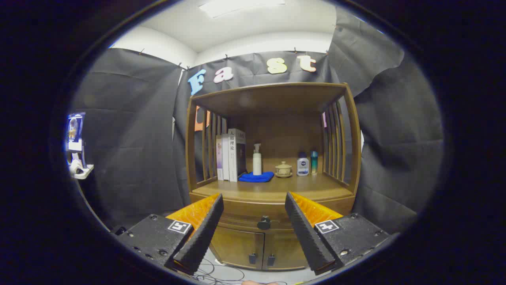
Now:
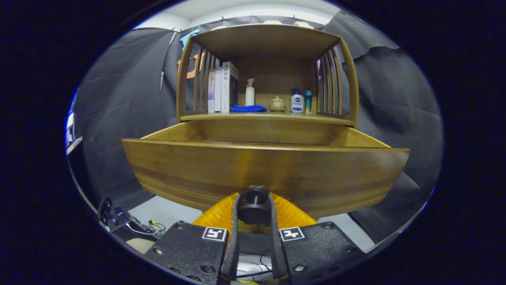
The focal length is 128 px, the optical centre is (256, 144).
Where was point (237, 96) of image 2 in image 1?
[245, 161]
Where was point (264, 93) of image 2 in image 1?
[270, 157]
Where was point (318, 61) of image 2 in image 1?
[323, 114]
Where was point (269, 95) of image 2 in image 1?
[276, 159]
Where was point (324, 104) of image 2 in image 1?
[329, 165]
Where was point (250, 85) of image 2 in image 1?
[256, 151]
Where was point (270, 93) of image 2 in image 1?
[276, 157]
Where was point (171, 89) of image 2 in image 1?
[182, 138]
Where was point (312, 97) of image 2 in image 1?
[318, 157]
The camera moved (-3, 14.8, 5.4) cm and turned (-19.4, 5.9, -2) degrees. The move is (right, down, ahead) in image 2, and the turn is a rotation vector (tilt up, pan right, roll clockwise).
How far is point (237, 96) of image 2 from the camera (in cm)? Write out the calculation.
In image 1: (245, 161)
Lens distortion: too large to triangulate
Depth by eye ~ 61.5 cm
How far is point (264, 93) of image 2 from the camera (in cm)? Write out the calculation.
In image 1: (270, 157)
Lens distortion: too large to triangulate
Depth by eye ~ 60.8 cm
